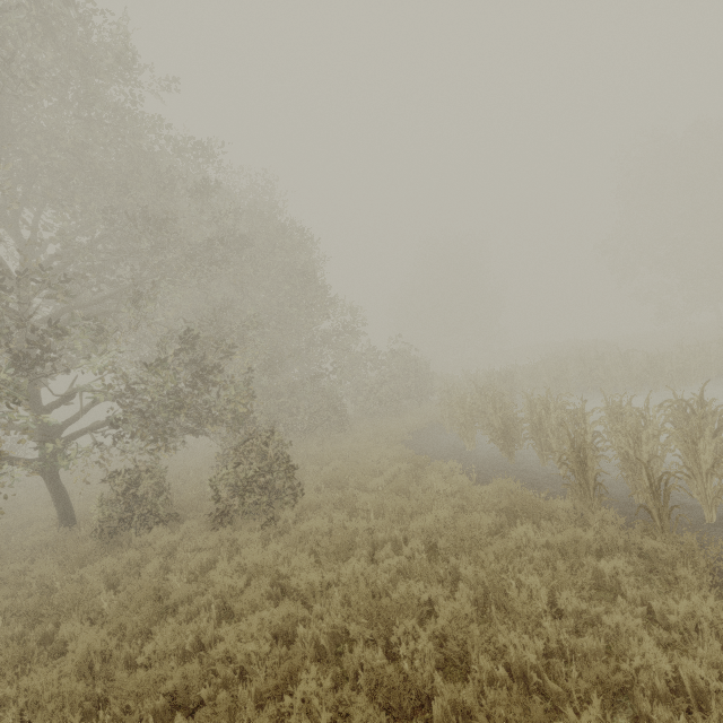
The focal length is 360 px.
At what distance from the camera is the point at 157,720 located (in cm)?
428

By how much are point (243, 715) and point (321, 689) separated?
86cm

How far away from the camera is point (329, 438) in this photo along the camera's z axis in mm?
16719

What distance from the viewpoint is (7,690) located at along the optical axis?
4.55 m

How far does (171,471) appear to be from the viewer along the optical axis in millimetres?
17156

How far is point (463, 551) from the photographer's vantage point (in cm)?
620

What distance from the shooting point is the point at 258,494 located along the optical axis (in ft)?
29.1

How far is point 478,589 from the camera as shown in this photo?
5012 millimetres

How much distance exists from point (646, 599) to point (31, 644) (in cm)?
893

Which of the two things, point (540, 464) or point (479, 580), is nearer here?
point (479, 580)

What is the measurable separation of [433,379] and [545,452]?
45.1 ft

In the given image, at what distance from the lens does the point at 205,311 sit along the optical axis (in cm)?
1432

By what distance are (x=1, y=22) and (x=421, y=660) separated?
46.1 ft

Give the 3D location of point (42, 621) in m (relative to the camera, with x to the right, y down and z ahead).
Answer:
(-5.82, 4.75, 6.59)

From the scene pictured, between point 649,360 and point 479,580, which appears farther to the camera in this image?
point 649,360

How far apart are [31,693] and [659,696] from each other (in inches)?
283

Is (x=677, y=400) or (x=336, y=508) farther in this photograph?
(x=336, y=508)

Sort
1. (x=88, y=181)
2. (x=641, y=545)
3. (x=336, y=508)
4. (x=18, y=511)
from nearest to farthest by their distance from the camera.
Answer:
(x=641, y=545)
(x=336, y=508)
(x=88, y=181)
(x=18, y=511)

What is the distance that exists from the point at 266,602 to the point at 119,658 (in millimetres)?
2119

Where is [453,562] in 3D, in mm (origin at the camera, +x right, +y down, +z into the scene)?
(1519, 3309, 5965)

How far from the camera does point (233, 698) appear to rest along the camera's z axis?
4.09 metres

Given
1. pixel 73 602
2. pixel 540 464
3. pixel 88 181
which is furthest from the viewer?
pixel 88 181

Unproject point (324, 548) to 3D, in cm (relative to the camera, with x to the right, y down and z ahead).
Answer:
(-72, 367, 711)
